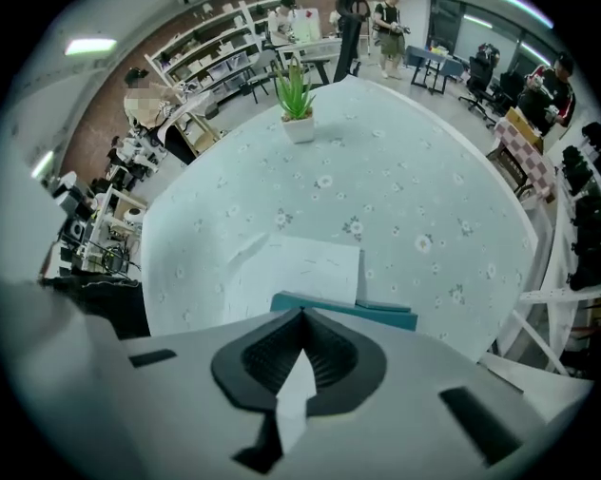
Input: Give the depth of the spot at pixel [253, 265] relative to the camera.
Output: Around 17.9 centimetres.
Input: The spot at pixel [405, 172] is how far from the camera?
Output: Looks like 16.5 centimetres.
Input: please estimate depth for the spot at pixel [279, 289]
Output: About 16.3 centimetres.
Input: Does the spot at pixel [382, 297] fall at a range of less than 6.7 centimetres from the camera?
Output: No.
Input: Which is closest to the camera between the spot at pixel [248, 217] and the spot at pixel [308, 365]?
Output: Pretty sure it's the spot at pixel [308, 365].
